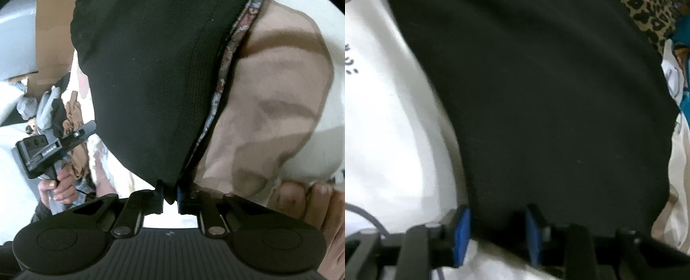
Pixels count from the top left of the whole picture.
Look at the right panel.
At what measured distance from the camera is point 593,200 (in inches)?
8.63

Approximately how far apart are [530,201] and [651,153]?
19.9 centimetres

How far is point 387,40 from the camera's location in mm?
155

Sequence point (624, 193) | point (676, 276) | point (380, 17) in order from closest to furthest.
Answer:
point (676, 276)
point (380, 17)
point (624, 193)

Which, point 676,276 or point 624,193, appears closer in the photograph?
point 676,276

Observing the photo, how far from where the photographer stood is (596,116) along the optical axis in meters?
0.249

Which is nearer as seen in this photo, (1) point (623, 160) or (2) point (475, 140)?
(2) point (475, 140)

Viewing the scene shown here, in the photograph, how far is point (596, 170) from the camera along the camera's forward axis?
23.0 cm

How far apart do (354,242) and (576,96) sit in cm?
19.8

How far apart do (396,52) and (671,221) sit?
36.5 cm

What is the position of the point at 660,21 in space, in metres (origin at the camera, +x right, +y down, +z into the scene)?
(0.236, -0.192, 0.415)

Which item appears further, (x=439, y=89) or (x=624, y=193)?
(x=624, y=193)

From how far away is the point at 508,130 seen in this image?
182 mm

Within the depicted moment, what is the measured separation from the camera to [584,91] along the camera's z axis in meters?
0.248

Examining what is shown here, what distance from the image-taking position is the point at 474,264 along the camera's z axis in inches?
6.07

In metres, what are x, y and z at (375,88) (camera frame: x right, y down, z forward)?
(-0.077, -0.029, 0.147)

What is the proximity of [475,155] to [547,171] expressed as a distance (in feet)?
0.174

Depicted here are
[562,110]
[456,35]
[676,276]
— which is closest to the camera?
[676,276]

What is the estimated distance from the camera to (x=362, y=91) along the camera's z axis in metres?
0.141

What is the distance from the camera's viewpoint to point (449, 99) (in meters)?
0.168

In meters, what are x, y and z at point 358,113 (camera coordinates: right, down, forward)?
(-0.083, -0.014, 0.139)

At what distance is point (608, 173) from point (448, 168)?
141 mm
